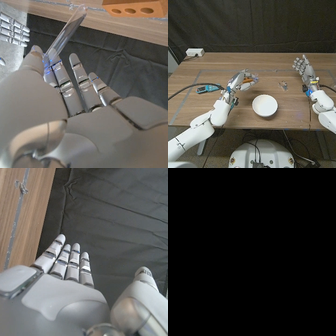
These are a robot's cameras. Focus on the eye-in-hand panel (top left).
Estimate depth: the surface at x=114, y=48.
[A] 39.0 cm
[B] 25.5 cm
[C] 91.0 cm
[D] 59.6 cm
[D] 59.6 cm
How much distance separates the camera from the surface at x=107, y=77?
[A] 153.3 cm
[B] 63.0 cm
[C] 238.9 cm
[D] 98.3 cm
[B] 63.0 cm
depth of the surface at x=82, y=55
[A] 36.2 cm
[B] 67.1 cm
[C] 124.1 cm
[B] 67.1 cm
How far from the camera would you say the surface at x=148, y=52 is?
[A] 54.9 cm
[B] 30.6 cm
[A] 54.9 cm
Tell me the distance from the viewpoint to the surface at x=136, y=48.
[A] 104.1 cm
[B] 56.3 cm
[B] 56.3 cm
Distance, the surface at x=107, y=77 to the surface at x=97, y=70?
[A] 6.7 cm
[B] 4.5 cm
[A] 6.7 cm
